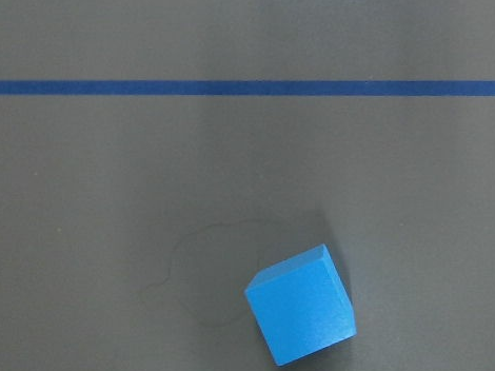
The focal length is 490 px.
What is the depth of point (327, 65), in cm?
28.3
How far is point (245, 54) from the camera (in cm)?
28.4
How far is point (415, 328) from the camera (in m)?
0.29
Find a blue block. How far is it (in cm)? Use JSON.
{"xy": [297, 296], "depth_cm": 23.8}
